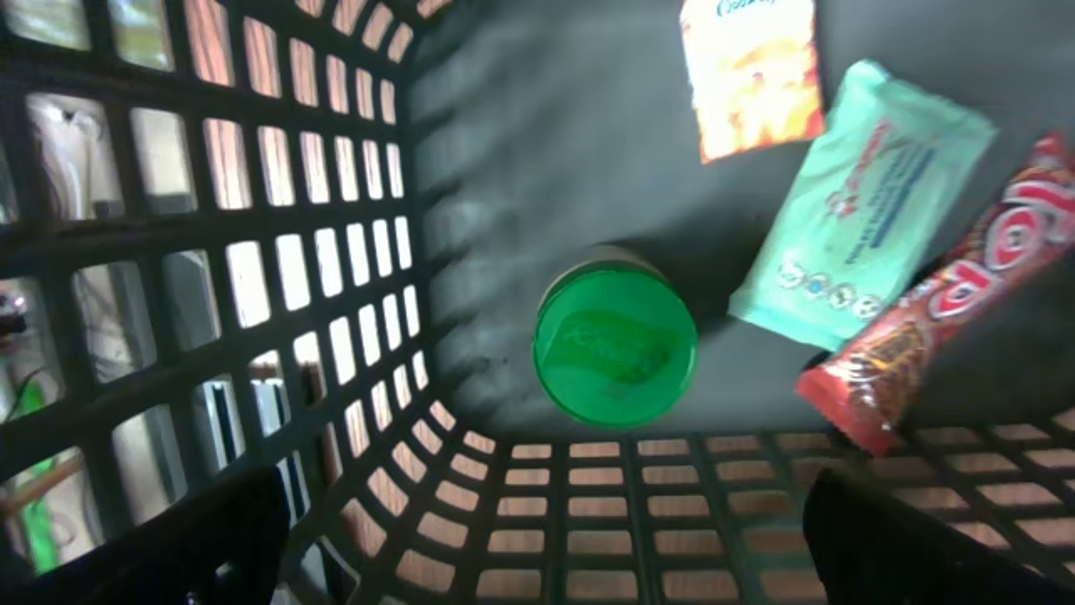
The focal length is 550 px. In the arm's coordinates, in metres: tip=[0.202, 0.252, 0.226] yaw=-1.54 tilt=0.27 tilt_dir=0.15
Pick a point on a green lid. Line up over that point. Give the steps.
Green lid: pixel (617, 333)
Going straight down, the gripper lands at: (550, 333)
Gap right in the picture ≈ 0.026 m
Gap up in the picture ≈ 0.000 m
Picture right, in the arm's axes = (cos(yaw), sin(yaw)) = (cos(-1.54), sin(-1.54)) = (0.031, -1.000)
Picture up, in the arm's axes = (-sin(yaw), cos(yaw)) = (1.000, 0.031)
Move = gap right × picture right + gap up × picture up = 0.026 × (0.031, -1.000) + 0.000 × (1.000, 0.031) = (0.001, -0.026) m
New position = tip + move = (0.202, 0.252) + (0.001, -0.026) = (0.203, 0.226) m
Distance to move = √(0.001² + (-0.026)²) = 0.026 m
Already lined up (within 0.02 m)? 0.026 ≥ 0.02, so no
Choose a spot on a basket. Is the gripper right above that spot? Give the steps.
Basket: pixel (259, 269)
Going straight down, the gripper lands at: (550, 333)
Gap right in the picture ≈ -0.091 m
Gap up in the picture ≈ 0.029 m
Picture right, in the arm's axes = (cos(yaw), sin(yaw)) = (cos(-1.54), sin(-1.54)) = (0.031, -1.000)
Picture up, in the arm's axes = (-sin(yaw), cos(yaw)) = (1.000, 0.031)
Move = gap right × picture right + gap up × picture up = -0.091 × (0.031, -1.000) + 0.029 × (1.000, 0.031) = (0.026, 0.092) m
New position = tip + move = (0.202, 0.252) + (0.026, 0.092) = (0.228, 0.344) m
Distance to move = √(0.026² + 0.092²) = 0.096 m
Lined up (within 0.02 m)? 0.096 ≥ 0.02, so no
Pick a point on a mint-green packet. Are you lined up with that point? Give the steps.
Mint-green packet: pixel (897, 152)
Going straight down, the gripper lands at: (550, 333)
Gap right in the picture ≈ 0.160 m
Gap up in the picture ≈ 0.074 m
Picture right, in the arm's axes = (cos(yaw), sin(yaw)) = (cos(-1.54), sin(-1.54)) = (0.031, -1.000)
Picture up, in the arm's axes = (-sin(yaw), cos(yaw)) = (1.000, 0.031)
Move = gap right × picture right + gap up × picture up = 0.160 × (0.031, -1.000) + 0.074 × (1.000, 0.031) = (0.079, -0.158) m
New position = tip + move = (0.202, 0.252) + (0.079, -0.158) = (0.281, 0.094) m
Distance to move = √(0.079² + (-0.158)²) = 0.177 m
Lined up (within 0.02 m)? 0.177 ≥ 0.02, so no
